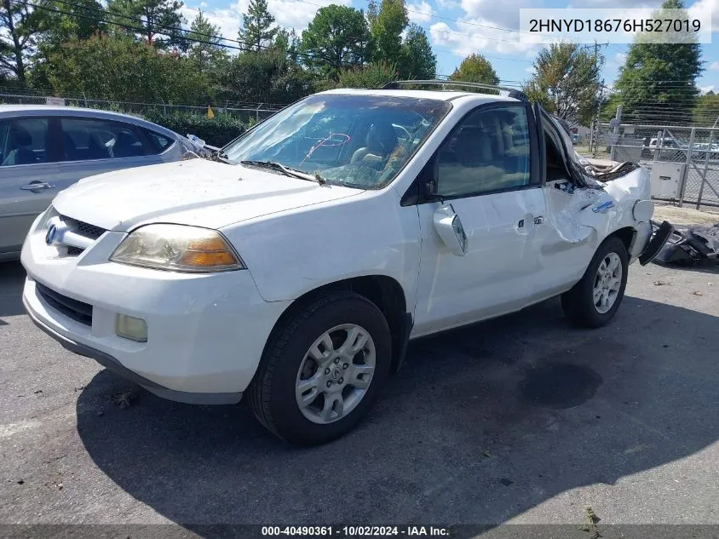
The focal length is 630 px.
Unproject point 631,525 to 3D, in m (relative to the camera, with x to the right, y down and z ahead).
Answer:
(1.24, 1.17, 2.85)

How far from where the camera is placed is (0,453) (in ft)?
10.2

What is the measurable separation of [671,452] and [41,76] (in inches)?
2069

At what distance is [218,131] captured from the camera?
61.7 feet

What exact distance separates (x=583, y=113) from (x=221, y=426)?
4819 cm

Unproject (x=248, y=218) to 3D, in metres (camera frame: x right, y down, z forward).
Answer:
(-0.51, -0.24, 2.90)

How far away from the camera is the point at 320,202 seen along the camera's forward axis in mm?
3176

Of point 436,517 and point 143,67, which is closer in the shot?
point 436,517

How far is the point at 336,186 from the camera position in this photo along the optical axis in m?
3.50

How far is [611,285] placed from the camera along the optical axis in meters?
5.48

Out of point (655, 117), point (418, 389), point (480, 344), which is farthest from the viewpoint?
point (655, 117)

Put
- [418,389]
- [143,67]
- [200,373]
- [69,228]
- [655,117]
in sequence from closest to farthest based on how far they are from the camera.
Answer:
[200,373]
[69,228]
[418,389]
[143,67]
[655,117]

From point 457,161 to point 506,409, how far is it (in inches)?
61.7

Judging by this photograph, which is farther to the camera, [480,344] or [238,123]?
[238,123]

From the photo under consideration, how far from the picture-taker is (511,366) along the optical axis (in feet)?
15.0

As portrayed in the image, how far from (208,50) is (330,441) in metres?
61.8

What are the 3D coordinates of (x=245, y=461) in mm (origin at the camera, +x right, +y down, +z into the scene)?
(-571, 967, 3144)

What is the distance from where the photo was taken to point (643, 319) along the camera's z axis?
19.2ft

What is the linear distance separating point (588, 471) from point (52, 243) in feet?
9.99

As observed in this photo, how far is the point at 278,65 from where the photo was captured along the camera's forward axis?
1842 inches

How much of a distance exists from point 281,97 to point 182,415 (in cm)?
4552

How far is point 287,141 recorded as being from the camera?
4160 mm

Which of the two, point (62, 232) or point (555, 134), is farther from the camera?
point (555, 134)
